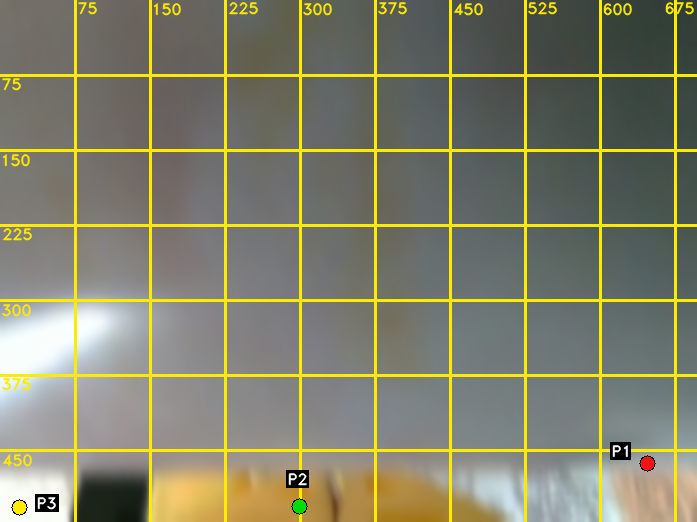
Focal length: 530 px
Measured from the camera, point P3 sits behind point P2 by 22.6 in.
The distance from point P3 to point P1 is 30.1 in.
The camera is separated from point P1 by 5.5 in.
